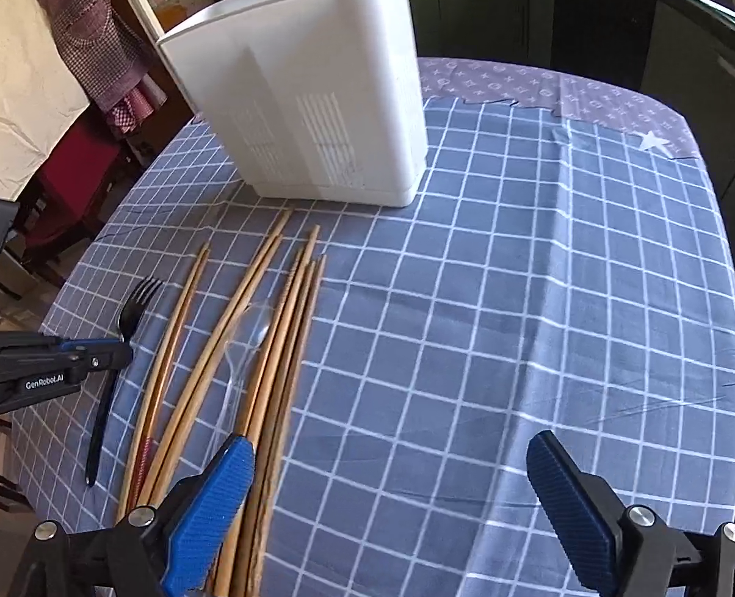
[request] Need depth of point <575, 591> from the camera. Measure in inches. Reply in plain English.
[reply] Along the camera's viewing axis, point <575, 591> is 4.6 in out.
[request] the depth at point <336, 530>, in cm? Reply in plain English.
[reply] Relative to the camera, point <336, 530> sits at a depth of 16.1 cm.
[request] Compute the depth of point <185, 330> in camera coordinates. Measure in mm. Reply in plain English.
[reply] The camera is separated from point <185, 330> by 246 mm.
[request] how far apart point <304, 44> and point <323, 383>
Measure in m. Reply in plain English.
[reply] The distance separating point <304, 44> and point <323, 383> is roughly 0.179 m.
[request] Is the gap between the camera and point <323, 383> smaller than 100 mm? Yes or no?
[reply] no
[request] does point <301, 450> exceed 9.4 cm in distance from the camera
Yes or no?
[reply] yes
